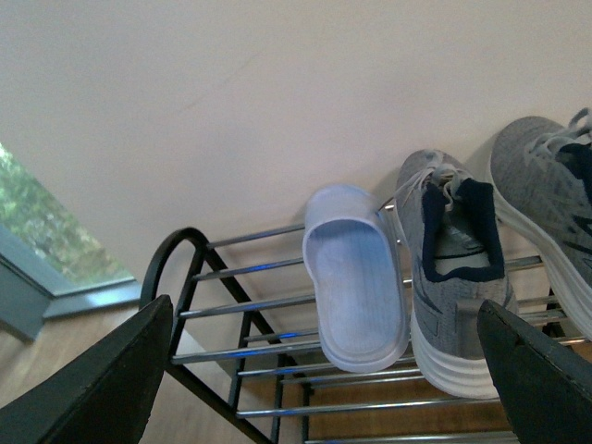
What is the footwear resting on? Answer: It is resting on a rack made of metal bars.
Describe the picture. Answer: A light blue slipper and a pair of grey sneakers sit on a metal rack against a pale wall, with black gripper fingers at the lower edges.
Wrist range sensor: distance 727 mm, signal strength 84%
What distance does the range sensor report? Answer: The range sensor reports 727 mm.
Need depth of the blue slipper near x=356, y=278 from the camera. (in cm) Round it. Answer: 38 centimetres
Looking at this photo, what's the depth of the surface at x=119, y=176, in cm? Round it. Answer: 49 centimetres
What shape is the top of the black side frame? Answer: The top of the black side frame is a rounded arch.
